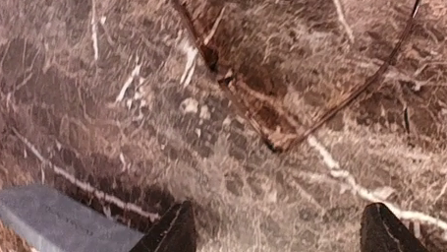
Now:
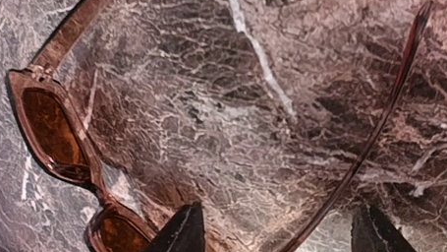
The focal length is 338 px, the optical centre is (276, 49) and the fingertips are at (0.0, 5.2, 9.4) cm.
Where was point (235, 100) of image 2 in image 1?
[320, 28]
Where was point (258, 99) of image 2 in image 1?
[333, 29]
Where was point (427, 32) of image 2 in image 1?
[426, 5]
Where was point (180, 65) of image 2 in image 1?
[288, 8]
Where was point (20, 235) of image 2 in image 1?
[99, 133]
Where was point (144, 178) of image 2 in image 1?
[248, 74]
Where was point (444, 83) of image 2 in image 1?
[433, 31]
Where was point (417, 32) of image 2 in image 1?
[420, 4]
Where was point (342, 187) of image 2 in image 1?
[374, 80]
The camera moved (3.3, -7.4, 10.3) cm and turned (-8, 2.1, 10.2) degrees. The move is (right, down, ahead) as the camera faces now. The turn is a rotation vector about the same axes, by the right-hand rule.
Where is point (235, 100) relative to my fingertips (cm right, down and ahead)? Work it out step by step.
In image 1: (320, 28)
Lens distortion: small
Corrected for the turn = (320, 28) rotated by (8, -2.1, -10.2) degrees = (300, -26)
Disparity in y = -26 - 100 = -126 px
Pixels from centre = -26 - 49 = -75 px
Depth = (focal length × move down - pixels from centre × move ahead) / disparity = (338 × (-7.4) - (-75) × 10.3) / (-126) = (-2501.2 - (-772.5)) / (-126) = -1728.7 / (-126) = 13.7 cm
Right of the camera = (x - centre x) × depth / focal length = (235 - 276) × 13.7 / 338 = -1.7 cm
Down from the camera = (y - centre y) × depth / focal length = (100 - 49) × 13.7 / 338 = 2.1 cm
Offset = (right, down, depth) - fingertips = (-1.7, 2.1, 13.7) - (0.0, 5.2, 9.4) = (-1.7, -3.1, 4.3) cm
Between the fingers? no
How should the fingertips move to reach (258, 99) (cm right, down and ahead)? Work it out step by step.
In image 1: (333, 29)
Lens distortion: small
Corrected for the turn = (333, 29) rotated by (8, -2.1, -10.2) degrees = (313, -28)
Disparity in y = -28 - 99 = -127 px
Pixels from centre = -28 - 49 = -77 px
Depth = (focal length × move down - pixels from centre × move ahead) / disparity = (338 × (-7.4) - (-77) × 10.3) / (-127) = (-2501.2 - (-793.1)) / (-127) = -1708.1 / (-127) = 13.4 cm
Right of the camera = (x - centre x) × depth / focal length = (258 - 276) × 13.4 / 338 = -0.7 cm
Down from the camera = (y - centre y) × depth / focal length = (99 - 49) × 13.4 / 338 = 2.0 cm
Offset = (right, down, depth) - fingertips = (-0.7, 2.0, 13.4) - (0.0, 5.2, 9.4) = (-0.7, -3.2, 4.0) cm
Between the fingers? no
